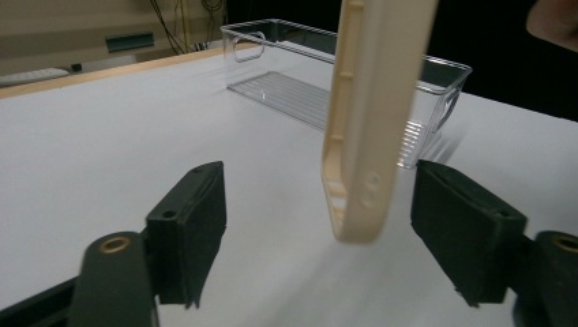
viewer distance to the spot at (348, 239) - 9.0 centimeters
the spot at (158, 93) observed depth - 35.5 centimeters
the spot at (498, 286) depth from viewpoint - 7.3 centimeters
